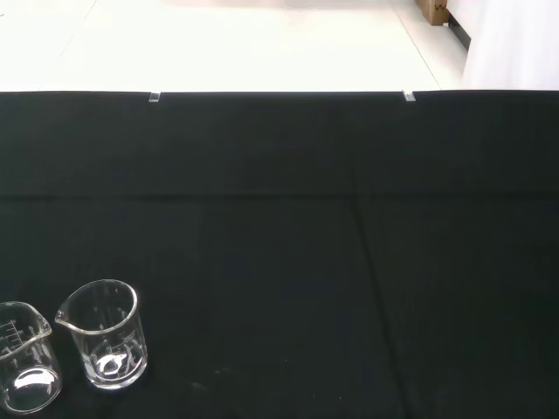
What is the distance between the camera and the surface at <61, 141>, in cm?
About 89.2 cm.

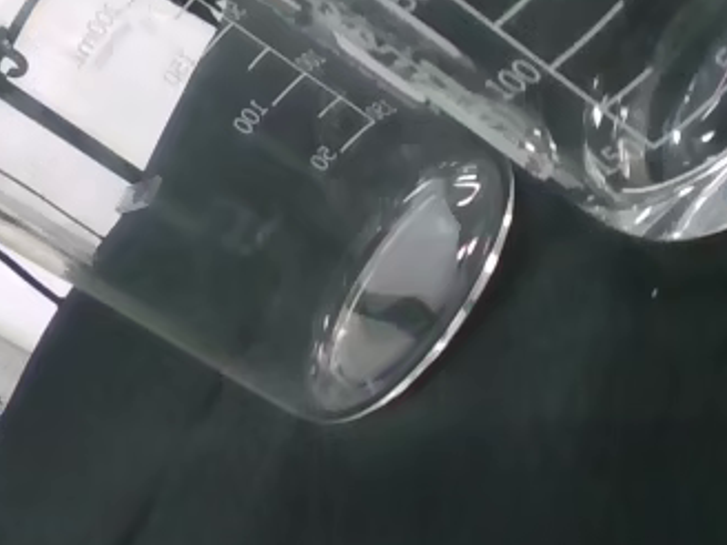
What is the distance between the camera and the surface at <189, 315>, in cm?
About 24.7 cm.

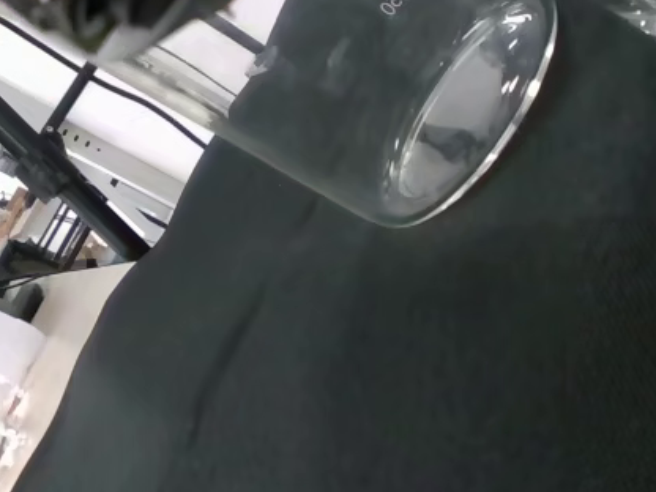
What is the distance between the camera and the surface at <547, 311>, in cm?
About 14.1 cm.

